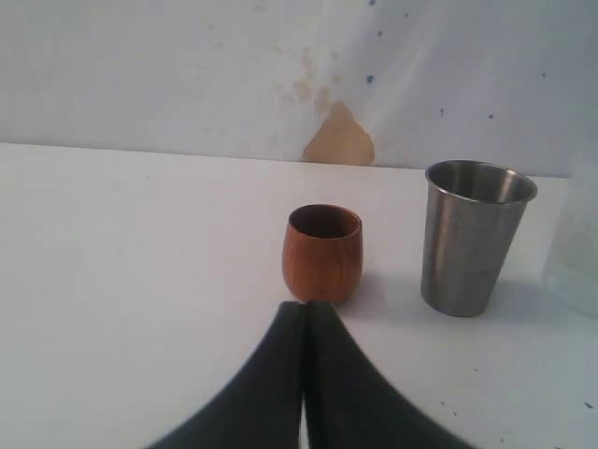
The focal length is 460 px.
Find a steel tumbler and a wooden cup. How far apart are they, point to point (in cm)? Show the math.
Steel tumbler: at (474, 238), depth ≈ 35.4 cm
Wooden cup: at (322, 252), depth ≈ 37.4 cm
Gap in the image plane ≈ 11.5 cm
Depth gap = 37.4 − 35.4 = 2.0 cm
Distance = √(gap in the image plane² + depth gap²) = √(11.5² + 2.0²) = 11.7 cm
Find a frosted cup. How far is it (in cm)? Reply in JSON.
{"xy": [577, 242], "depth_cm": 40.1}
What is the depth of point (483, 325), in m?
0.396
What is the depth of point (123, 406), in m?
0.312
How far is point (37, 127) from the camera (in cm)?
72.5
